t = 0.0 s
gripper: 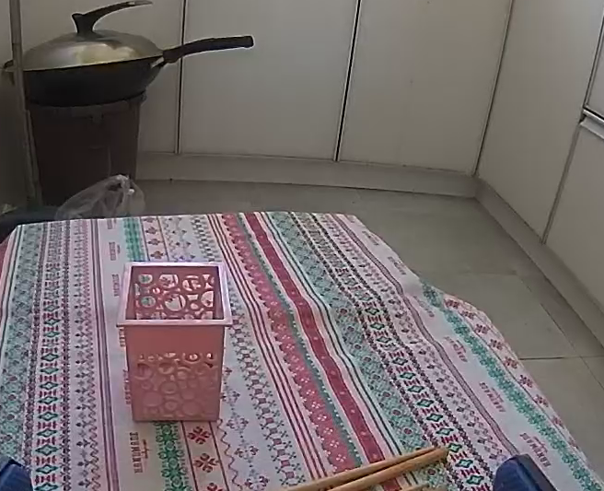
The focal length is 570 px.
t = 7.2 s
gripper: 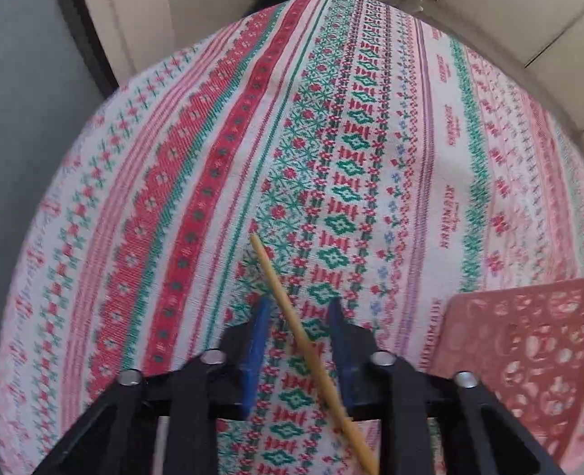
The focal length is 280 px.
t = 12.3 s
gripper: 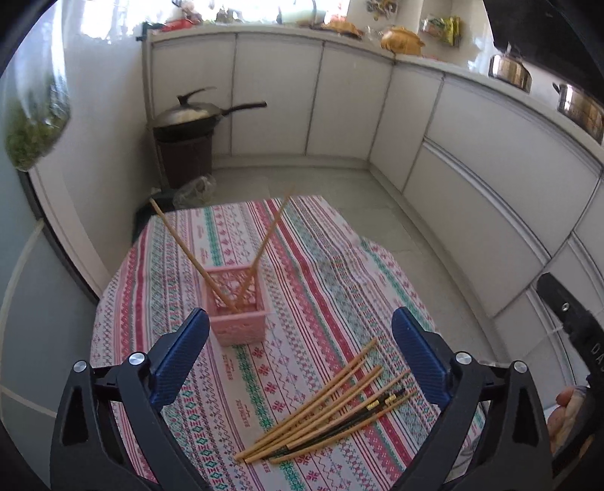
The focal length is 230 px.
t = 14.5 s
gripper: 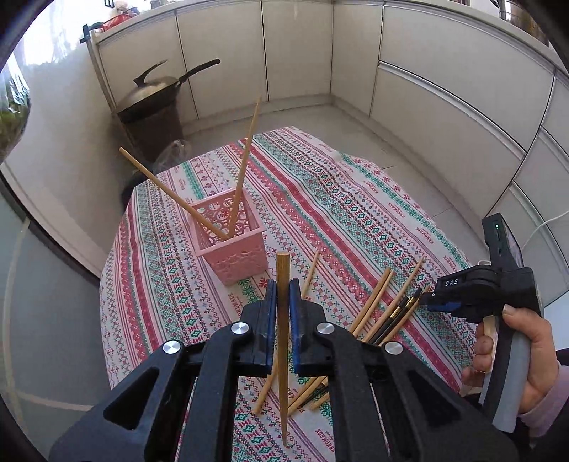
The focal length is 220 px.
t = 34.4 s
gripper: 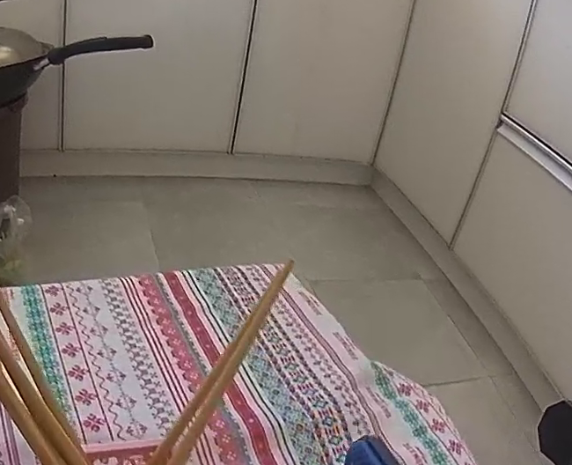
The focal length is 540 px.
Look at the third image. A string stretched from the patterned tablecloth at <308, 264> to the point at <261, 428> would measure twenty-nine centimetres.
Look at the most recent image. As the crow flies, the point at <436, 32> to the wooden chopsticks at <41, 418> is one hundred twenty centimetres.
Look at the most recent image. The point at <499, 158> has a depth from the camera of one hundred three centimetres.
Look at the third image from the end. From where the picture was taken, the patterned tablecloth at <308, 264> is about forty-three centimetres away.
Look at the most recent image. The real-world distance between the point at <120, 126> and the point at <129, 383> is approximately eighty-six centimetres.
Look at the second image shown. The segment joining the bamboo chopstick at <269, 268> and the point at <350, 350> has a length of five centimetres.
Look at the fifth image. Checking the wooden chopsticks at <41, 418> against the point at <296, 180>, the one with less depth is the wooden chopsticks at <41, 418>.
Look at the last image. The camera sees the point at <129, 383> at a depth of forty-three centimetres.
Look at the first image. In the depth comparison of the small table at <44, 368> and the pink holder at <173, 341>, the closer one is the pink holder.
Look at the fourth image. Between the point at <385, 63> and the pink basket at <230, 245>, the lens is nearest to the pink basket at <230, 245>.
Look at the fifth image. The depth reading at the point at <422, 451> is forty-six centimetres.
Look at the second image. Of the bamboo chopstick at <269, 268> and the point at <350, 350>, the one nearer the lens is the point at <350, 350>.
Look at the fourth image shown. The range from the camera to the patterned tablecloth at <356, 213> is thirty-six centimetres.
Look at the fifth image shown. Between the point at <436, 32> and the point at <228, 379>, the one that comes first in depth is the point at <228, 379>.
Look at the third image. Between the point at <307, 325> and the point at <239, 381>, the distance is fourteen centimetres.
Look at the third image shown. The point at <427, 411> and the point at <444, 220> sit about seventy-seven centimetres from each other.
